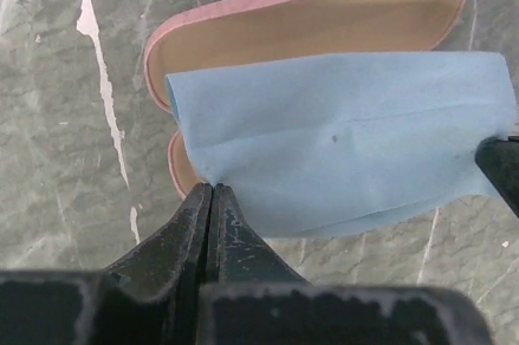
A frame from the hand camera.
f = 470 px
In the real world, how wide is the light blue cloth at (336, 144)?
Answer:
6.3 cm wide.
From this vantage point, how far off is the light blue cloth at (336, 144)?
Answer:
It's about 15.7 cm away.
